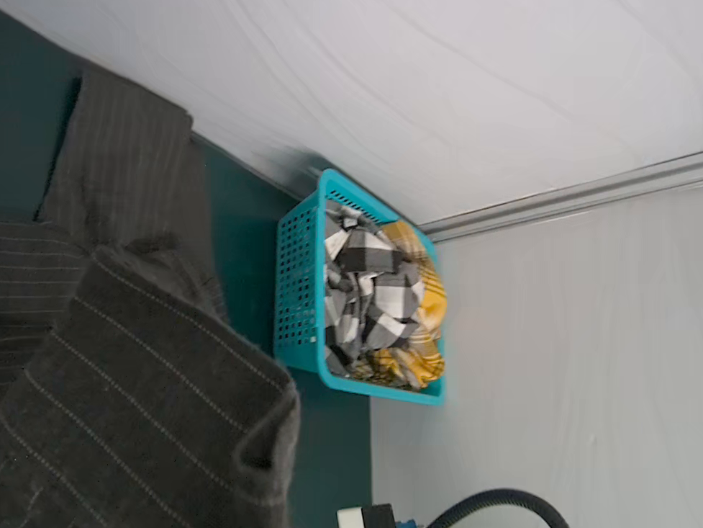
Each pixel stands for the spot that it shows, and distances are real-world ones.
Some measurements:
The segment joining pixel (474, 285) and pixel (593, 265) has a length of 166 mm.
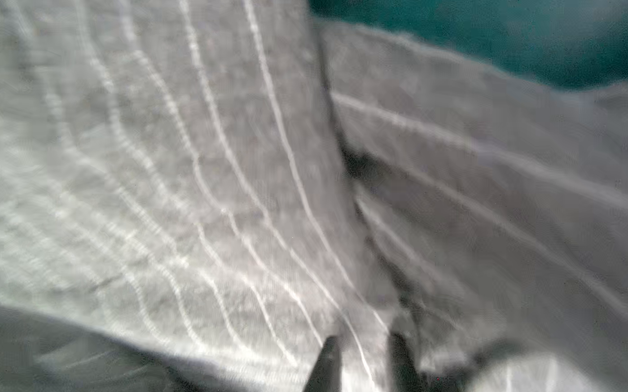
The segment joining pixel (84, 15) and pixel (230, 356) has a length of 111 mm.
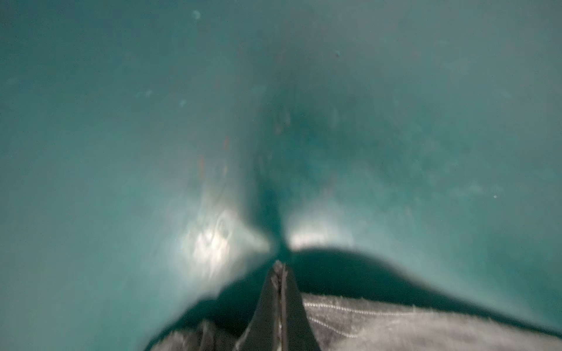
The segment joining pixel (200, 111) and pixel (67, 11) has a length of 63 mm.
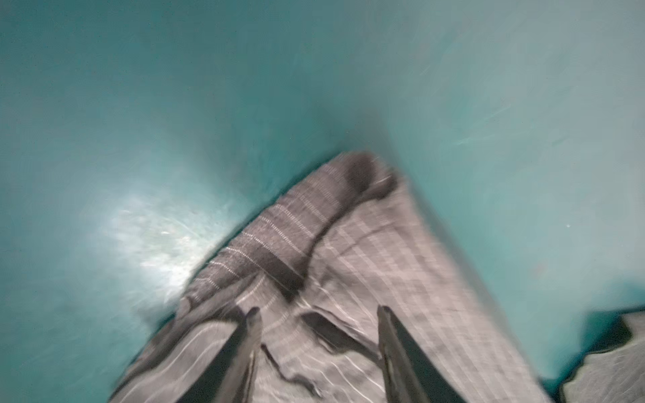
The segment joining pixel (500, 85) and pixel (381, 324) has a length of 170 mm.
